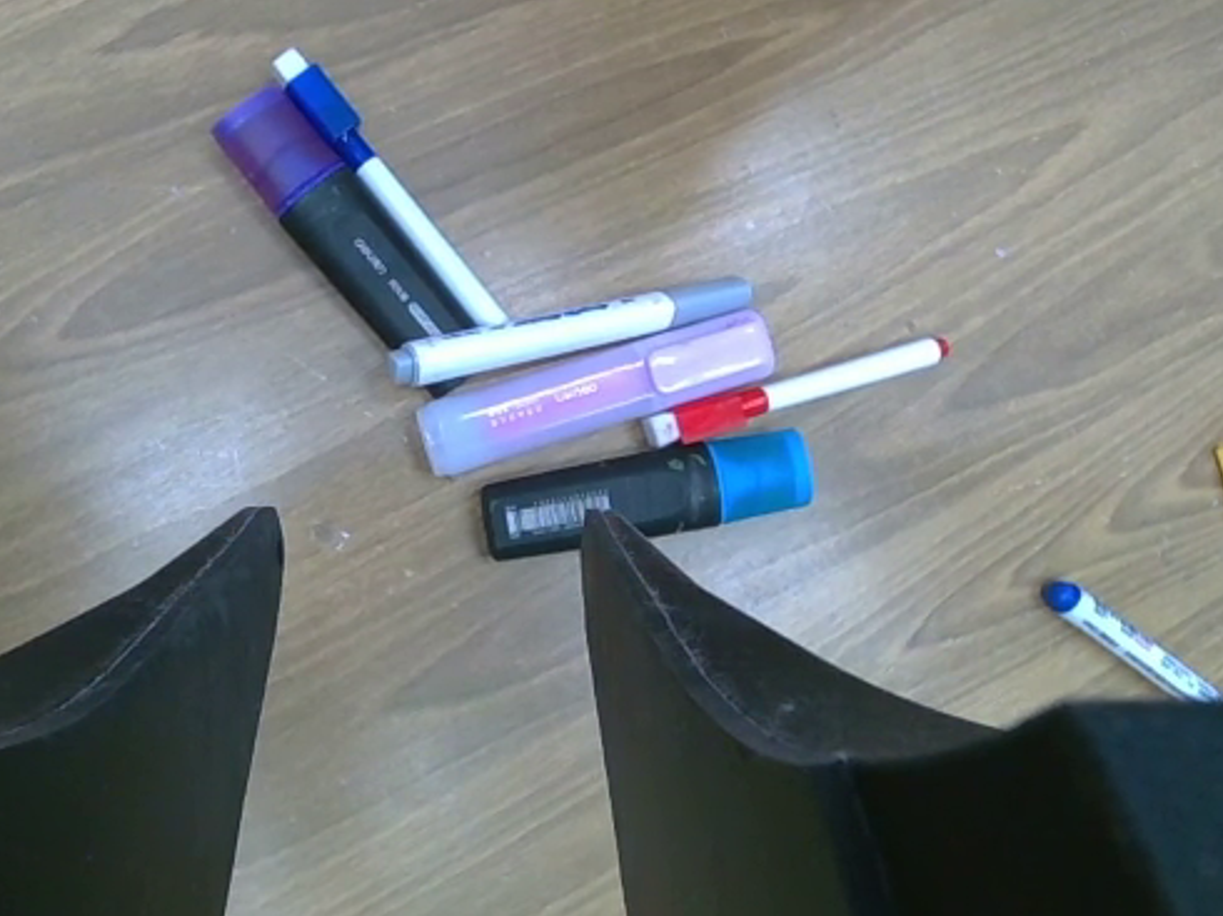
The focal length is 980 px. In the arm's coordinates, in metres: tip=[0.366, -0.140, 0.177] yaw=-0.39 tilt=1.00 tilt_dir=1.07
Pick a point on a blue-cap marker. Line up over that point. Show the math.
Blue-cap marker: at (310, 91)
Spot straight below the gripper: (363, 528)
Offset right in the image ≈ -0.019 m
Offset up in the image ≈ 0.133 m
Image right, in the arm's axes = (cos(yaw), sin(yaw)) = (cos(-0.39), sin(-0.39)) = (0.925, -0.380)
Image up, in the arm's axes = (-sin(yaw), cos(yaw)) = (0.380, 0.925)
Move = offset right × image right + offset up × image up = -0.019 × (0.925, -0.380) + 0.133 × (0.380, 0.925) = (0.033, 0.130) m
Target = tip + move = (0.366, -0.140) + (0.033, 0.130) = (0.399, -0.010) m
Distance to move = √(0.033² + 0.130²) = 0.134 m
Lined up already (within 0.02 m)? 0.134 ≥ 0.02, so no
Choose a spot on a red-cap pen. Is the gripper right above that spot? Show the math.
Red-cap pen: at (717, 415)
Spot straight below the gripper: (363, 528)
Offset right in the image ≈ 0.111 m
Offset up in the image ≈ 0.036 m
Image right, in the arm's axes = (cos(yaw), sin(yaw)) = (cos(-0.39), sin(-0.39)) = (0.925, -0.380)
Image up, in the arm's axes = (-sin(yaw), cos(yaw)) = (0.380, 0.925)
Move = offset right × image right + offset up × image up = 0.111 × (0.925, -0.380) + 0.036 × (0.380, 0.925) = (0.116, -0.009) m
Target = tip + move = (0.366, -0.140) + (0.116, -0.009) = (0.482, -0.149) m
Distance to move = √(0.116² + (-0.009)²) = 0.116 m
Lined up (within 0.02 m)? 0.116 ≥ 0.02, so no
